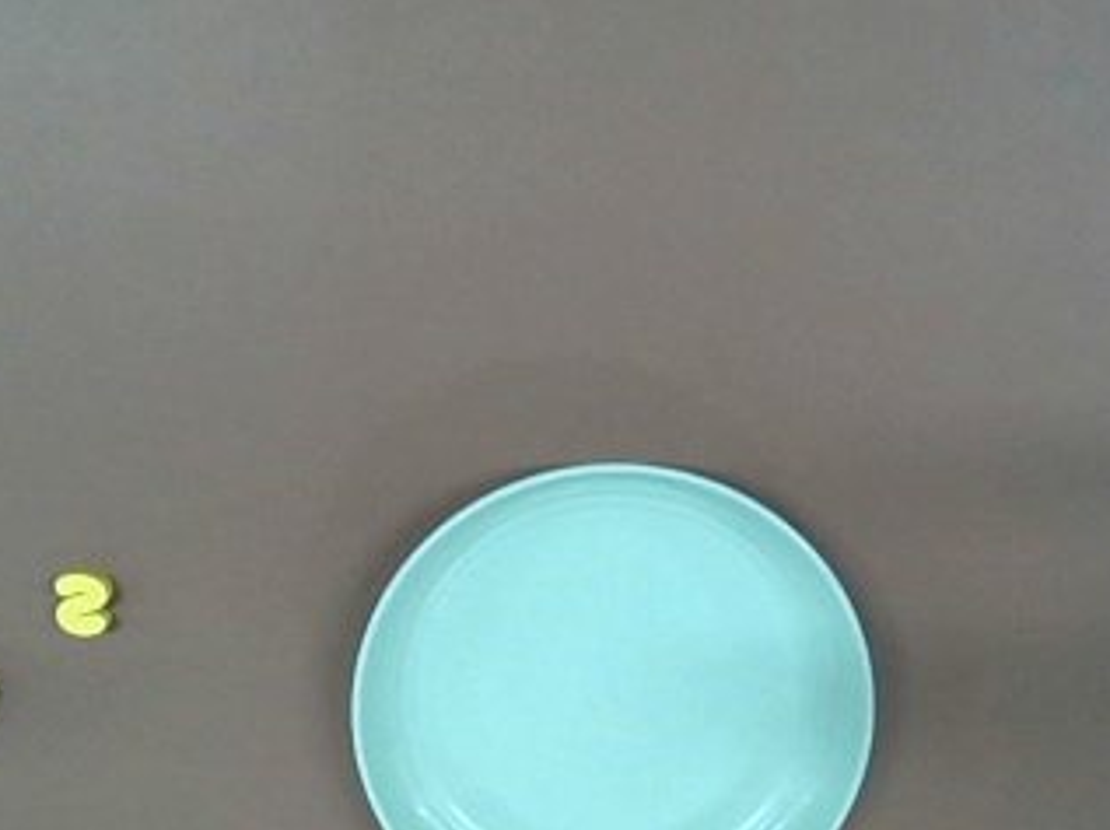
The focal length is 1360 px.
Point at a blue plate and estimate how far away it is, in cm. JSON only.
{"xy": [611, 698], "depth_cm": 53.3}
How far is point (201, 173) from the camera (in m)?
0.489
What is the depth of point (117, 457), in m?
0.511
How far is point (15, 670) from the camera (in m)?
0.529
